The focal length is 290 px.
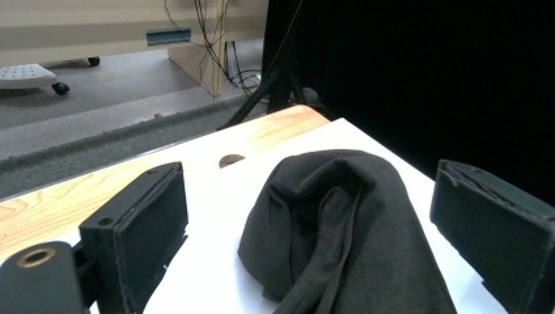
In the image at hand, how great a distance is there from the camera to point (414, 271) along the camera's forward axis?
199mm

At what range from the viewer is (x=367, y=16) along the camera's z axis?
1182mm

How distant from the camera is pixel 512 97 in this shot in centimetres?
92.0

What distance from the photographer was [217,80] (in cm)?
159.9

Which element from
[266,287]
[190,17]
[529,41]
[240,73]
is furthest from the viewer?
[240,73]

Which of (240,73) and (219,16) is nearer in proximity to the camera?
(219,16)

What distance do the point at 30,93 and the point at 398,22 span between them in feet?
5.674

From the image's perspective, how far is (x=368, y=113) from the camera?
1359mm

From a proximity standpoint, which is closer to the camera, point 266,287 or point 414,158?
point 266,287

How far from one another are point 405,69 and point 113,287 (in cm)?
127.7

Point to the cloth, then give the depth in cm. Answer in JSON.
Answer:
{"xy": [339, 229], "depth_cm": 23.0}

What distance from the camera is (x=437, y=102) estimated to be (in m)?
1.101

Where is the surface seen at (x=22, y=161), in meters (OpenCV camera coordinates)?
(-0.984, 0.016, 1.089)

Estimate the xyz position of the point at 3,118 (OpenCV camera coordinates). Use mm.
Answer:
(-1205, -171, 1240)

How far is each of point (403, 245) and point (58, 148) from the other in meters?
1.386

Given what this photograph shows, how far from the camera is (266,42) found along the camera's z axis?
52.75 inches

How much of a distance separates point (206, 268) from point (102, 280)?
0.256 m

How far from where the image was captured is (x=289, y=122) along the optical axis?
569 mm
